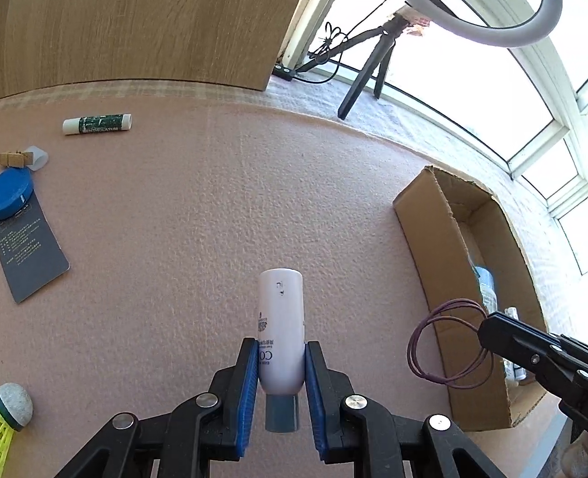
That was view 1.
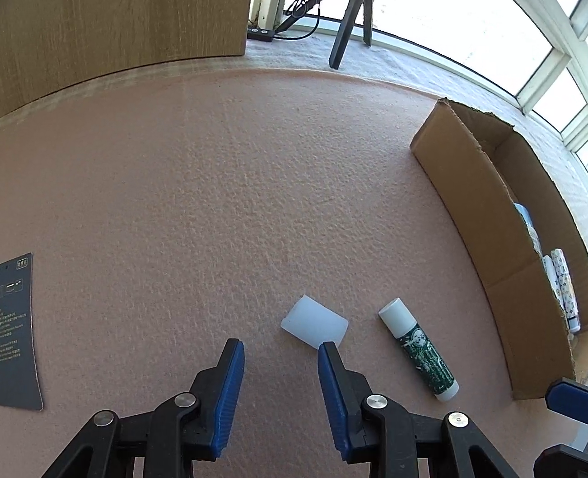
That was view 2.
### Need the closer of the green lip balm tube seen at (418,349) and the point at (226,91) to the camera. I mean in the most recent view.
green lip balm tube seen at (418,349)

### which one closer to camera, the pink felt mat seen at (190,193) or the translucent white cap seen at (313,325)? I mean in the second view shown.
translucent white cap

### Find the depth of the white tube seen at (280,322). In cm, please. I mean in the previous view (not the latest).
11.1

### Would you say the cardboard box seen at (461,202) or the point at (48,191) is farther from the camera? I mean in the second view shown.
cardboard box seen at (461,202)

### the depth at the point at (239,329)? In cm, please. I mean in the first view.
16.4

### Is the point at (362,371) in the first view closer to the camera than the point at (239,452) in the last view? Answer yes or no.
No.

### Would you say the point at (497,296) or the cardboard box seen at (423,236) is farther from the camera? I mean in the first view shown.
point at (497,296)

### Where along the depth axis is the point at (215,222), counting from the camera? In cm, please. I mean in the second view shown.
16.0

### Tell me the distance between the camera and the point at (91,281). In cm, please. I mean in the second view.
12.5

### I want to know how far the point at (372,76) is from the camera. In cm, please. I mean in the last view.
33.1

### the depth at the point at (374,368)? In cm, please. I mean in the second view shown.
13.7

